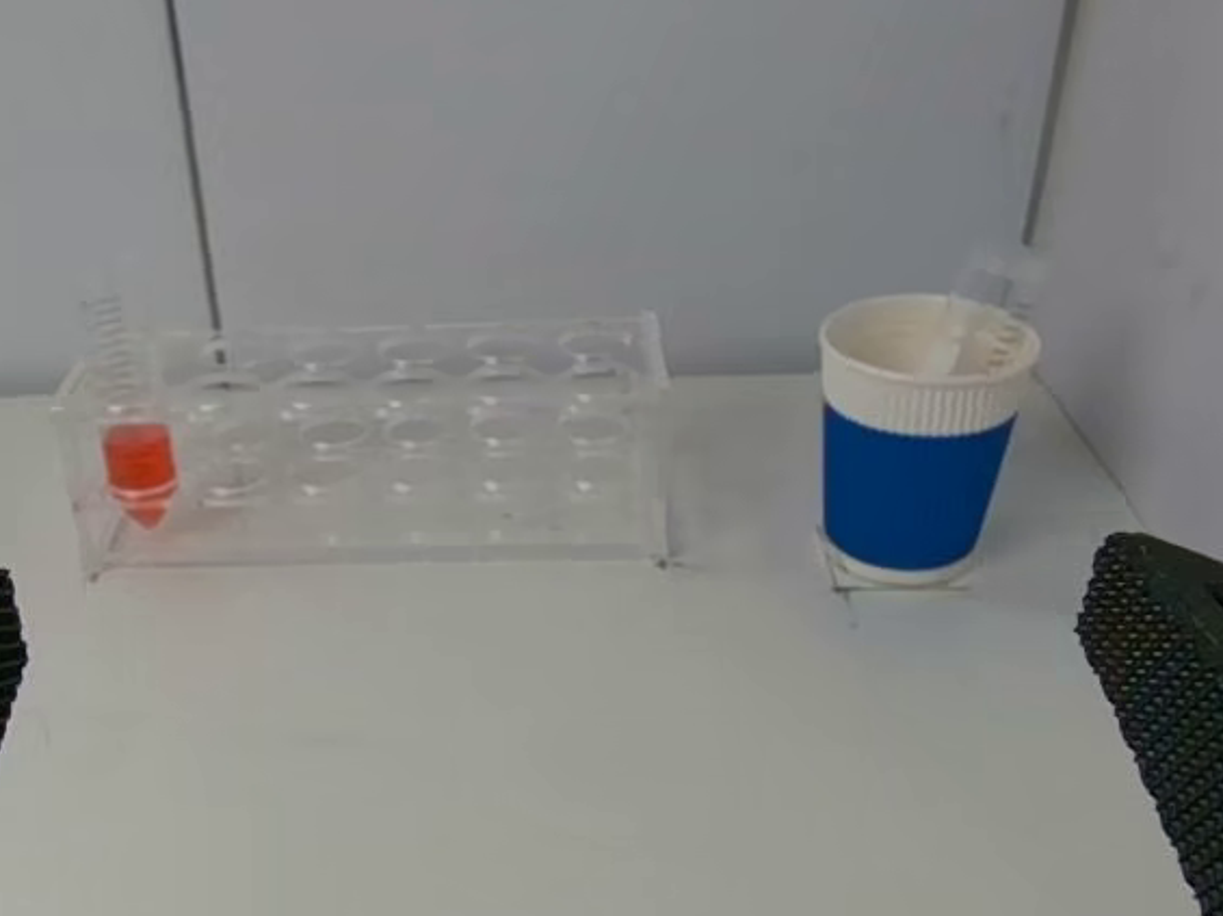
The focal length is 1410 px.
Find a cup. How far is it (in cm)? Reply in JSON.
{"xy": [918, 401], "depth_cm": 48.5}
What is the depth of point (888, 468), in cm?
50.7
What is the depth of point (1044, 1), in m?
0.614
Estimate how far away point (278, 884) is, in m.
0.426
